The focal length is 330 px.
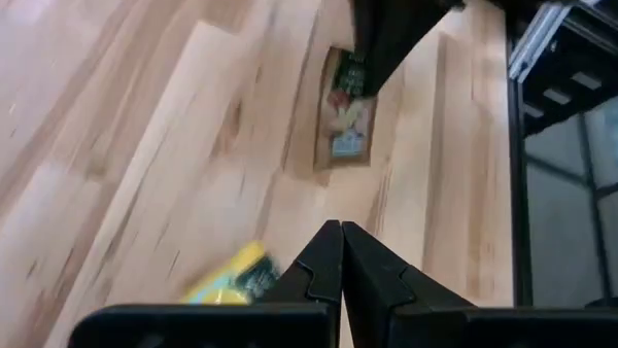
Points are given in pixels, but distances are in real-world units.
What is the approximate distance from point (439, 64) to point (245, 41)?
198 mm

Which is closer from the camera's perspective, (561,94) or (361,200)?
(361,200)

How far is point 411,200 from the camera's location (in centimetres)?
27.5

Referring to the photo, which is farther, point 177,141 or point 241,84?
point 241,84

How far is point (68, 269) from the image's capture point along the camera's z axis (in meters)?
0.184

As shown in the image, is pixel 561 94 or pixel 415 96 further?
pixel 561 94

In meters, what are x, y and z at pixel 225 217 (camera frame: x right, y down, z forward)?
(-0.055, 0.029, 0.221)

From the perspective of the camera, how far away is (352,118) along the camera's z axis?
22.7cm

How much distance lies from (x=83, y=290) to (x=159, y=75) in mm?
146

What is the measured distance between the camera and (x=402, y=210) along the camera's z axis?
269 millimetres

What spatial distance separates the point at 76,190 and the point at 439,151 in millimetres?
279

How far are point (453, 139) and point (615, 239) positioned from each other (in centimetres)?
201.7

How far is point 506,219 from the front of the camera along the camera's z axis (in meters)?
0.303

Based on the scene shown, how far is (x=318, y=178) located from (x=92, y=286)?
0.515 ft

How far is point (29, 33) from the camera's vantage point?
219mm

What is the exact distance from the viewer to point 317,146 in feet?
0.860

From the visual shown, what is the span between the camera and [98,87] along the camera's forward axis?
222 mm

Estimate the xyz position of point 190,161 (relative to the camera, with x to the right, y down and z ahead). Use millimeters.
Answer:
(-80, -9, 226)

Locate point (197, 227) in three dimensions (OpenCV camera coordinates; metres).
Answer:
(-0.071, 0.034, 0.214)

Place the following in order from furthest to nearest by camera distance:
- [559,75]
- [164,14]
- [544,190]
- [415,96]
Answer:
[544,190], [559,75], [415,96], [164,14]

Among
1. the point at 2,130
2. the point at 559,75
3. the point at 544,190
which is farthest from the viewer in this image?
the point at 544,190

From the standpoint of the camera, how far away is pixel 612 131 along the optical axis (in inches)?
75.41

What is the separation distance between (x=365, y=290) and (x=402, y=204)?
20.8 cm
